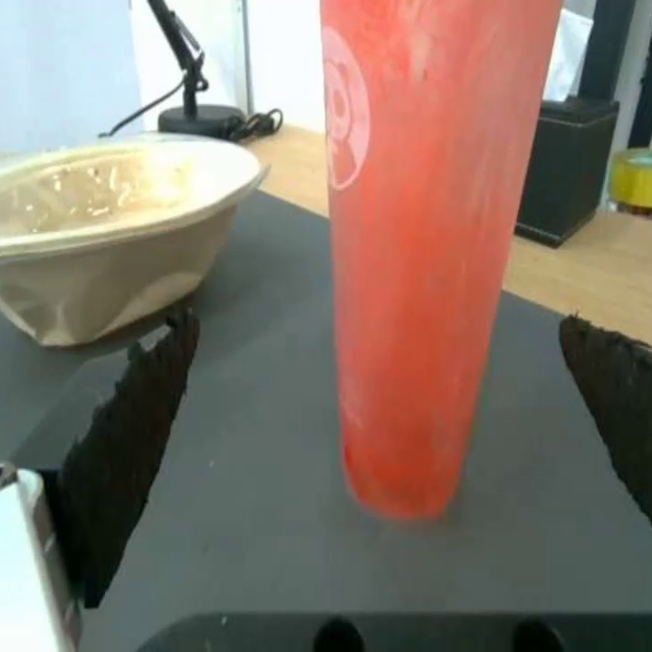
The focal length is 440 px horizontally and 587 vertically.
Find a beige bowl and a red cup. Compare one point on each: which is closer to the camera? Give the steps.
Beige bowl: pixel (80, 241), depth ≈ 21.6 cm
Red cup: pixel (436, 80), depth ≈ 11.4 cm
Comparison: 11.4 < 21.6
Answer: red cup
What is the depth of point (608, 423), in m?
0.106
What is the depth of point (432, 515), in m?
0.192
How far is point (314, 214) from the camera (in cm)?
46.5
